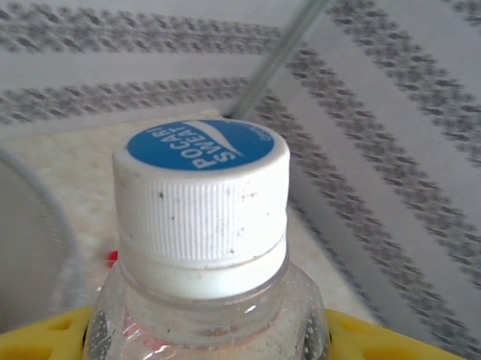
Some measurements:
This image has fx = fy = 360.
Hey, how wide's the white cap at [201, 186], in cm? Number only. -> 2.8
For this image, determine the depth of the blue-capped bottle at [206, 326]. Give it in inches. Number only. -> 2.3
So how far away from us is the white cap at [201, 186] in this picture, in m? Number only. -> 0.051
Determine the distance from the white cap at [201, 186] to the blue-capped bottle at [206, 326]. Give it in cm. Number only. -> 2.3
